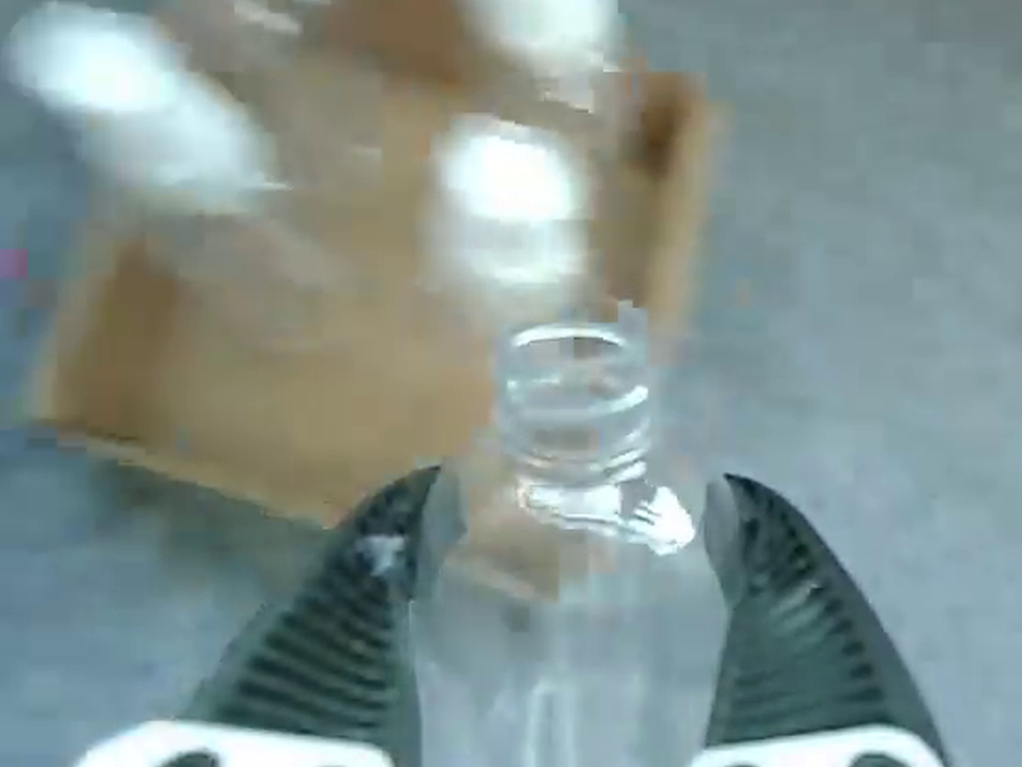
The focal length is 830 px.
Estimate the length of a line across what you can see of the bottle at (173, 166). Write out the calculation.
True size ≈ 14.1 cm
Edges: (21, 20), (334, 320)
Apparent size = √((334 - 21)² + (320 - 20)²) = 434 px
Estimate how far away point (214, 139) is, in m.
0.163
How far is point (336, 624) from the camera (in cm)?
9.0
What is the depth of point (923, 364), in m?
0.290
